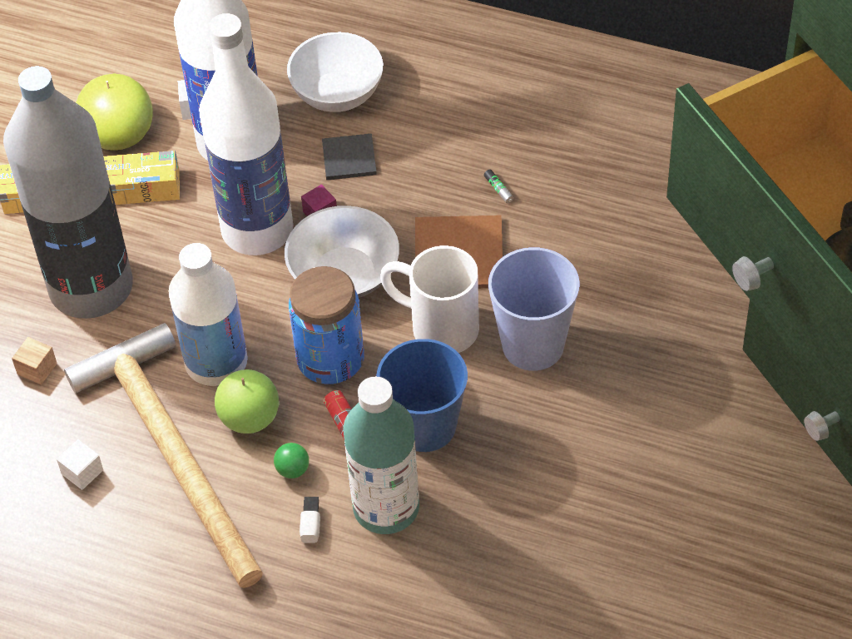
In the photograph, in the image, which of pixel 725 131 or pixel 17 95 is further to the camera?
pixel 17 95

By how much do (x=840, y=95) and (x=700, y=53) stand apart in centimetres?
62.3

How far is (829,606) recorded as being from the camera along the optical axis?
6.325ft

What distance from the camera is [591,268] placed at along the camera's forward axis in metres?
2.166

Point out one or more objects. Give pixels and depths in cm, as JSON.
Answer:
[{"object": "block", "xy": [34, 360], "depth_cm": 208.6}, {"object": "plug", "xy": [309, 520], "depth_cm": 198.1}]

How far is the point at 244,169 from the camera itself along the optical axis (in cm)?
208.0

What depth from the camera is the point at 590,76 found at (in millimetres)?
2323

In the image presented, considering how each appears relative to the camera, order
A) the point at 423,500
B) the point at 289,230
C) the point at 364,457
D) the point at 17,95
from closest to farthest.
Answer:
the point at 364,457 → the point at 423,500 → the point at 289,230 → the point at 17,95

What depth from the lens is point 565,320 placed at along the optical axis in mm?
2030

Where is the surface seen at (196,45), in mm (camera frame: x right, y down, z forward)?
(-230, -275, 2117)

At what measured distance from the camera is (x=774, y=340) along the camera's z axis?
6.591 ft

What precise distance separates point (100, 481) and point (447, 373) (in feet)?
1.148

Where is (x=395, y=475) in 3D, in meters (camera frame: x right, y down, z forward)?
(-0.027, 0.141, 1.911)

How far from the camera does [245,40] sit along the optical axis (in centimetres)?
213.9

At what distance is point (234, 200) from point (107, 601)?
16.82 inches

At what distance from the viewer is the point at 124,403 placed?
6.850 feet

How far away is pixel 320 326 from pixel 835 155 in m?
0.513

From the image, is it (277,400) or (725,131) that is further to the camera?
(277,400)
